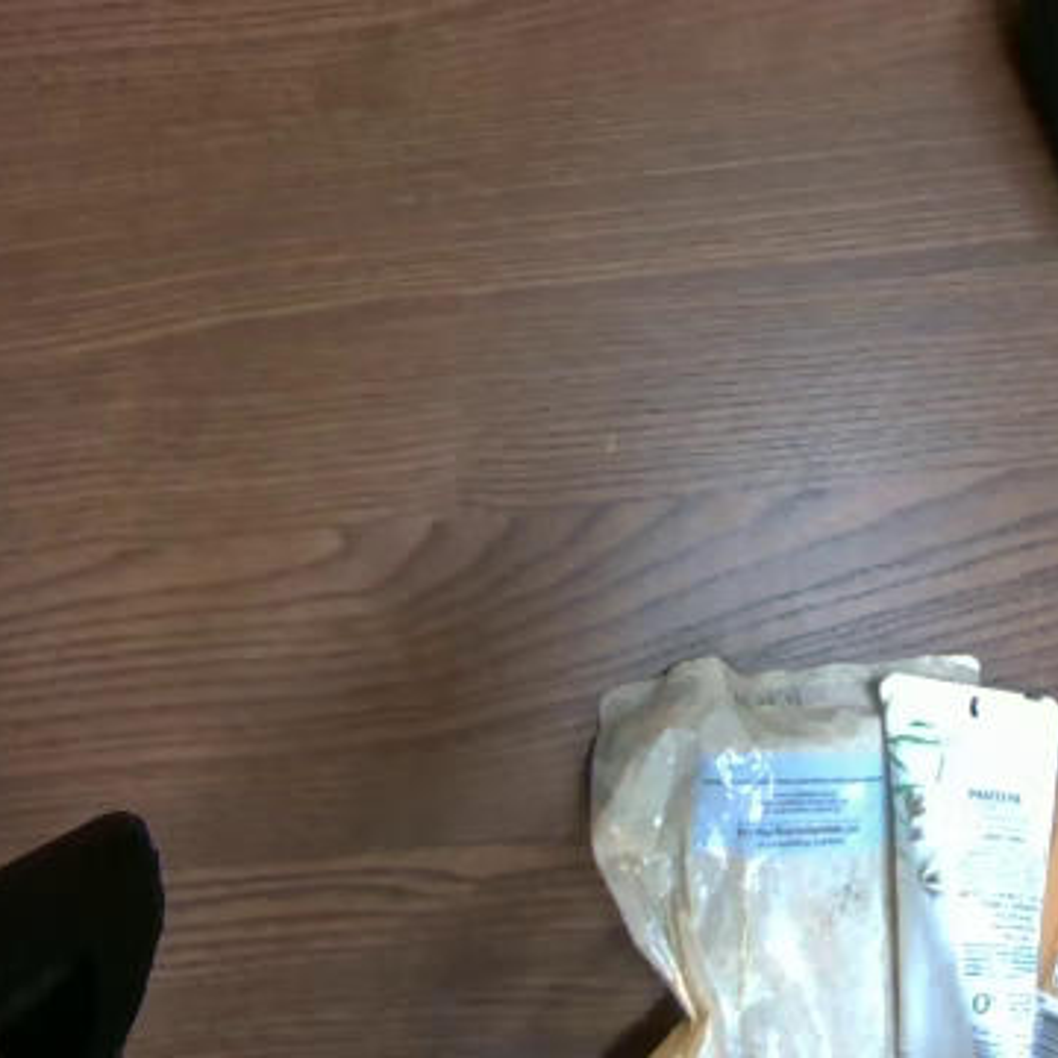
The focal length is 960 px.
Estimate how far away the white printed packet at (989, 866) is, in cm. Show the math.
Physical size ≈ 5.2 cm
Edge pixels: (894, 866), (1044, 866)
Apparent size = 1044 - 894 = 150 px
Distance from the camera = focal length · physical size / apparent size = 960 · 5.2 / 150 = 33.3 cm
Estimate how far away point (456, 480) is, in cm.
37.2
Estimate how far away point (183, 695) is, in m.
0.361
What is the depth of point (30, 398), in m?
0.375
